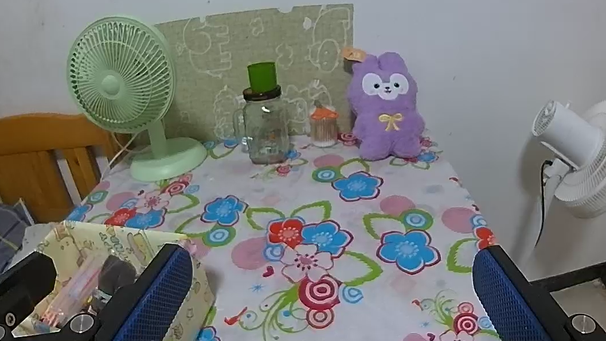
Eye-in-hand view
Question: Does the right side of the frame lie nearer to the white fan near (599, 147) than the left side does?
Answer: yes

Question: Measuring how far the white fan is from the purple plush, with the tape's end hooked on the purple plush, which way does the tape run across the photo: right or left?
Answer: right

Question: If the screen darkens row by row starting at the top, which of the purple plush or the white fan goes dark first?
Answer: the purple plush

